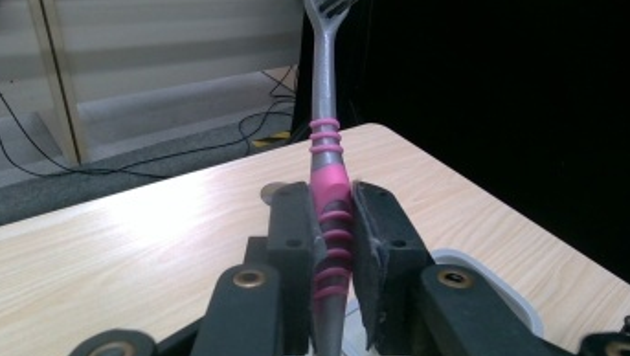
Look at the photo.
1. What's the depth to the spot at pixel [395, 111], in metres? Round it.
1.42 m
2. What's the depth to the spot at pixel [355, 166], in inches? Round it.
21 in
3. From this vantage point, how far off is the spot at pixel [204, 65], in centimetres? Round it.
162 cm
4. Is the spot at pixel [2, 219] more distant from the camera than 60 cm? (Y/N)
Y
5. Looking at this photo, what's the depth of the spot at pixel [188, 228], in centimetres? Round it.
39 cm
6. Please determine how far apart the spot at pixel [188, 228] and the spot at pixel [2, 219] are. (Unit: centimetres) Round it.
117 cm
